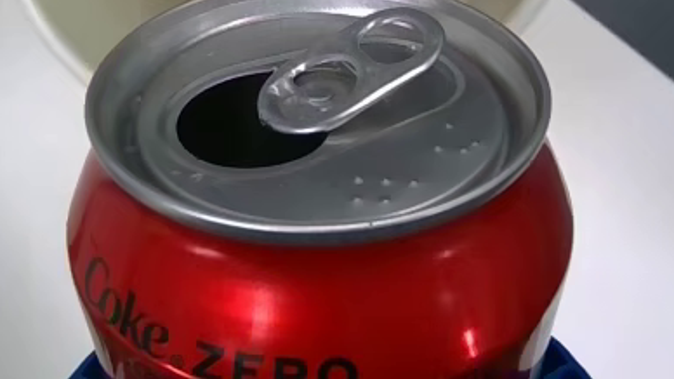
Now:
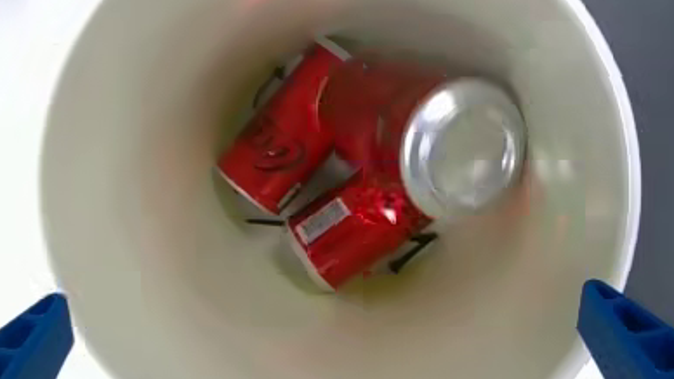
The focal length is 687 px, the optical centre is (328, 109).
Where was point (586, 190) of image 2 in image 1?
out of view
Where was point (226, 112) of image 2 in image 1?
out of view
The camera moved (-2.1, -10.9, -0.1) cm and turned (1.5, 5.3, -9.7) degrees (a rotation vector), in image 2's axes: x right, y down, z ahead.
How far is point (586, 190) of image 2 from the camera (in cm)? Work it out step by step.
Same point in image 1: out of view, so can't triangulate
Depth: about 24.1 cm
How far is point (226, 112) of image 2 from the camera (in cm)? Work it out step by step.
Same point in image 1: out of view, so can't triangulate
Depth: about 42.0 cm
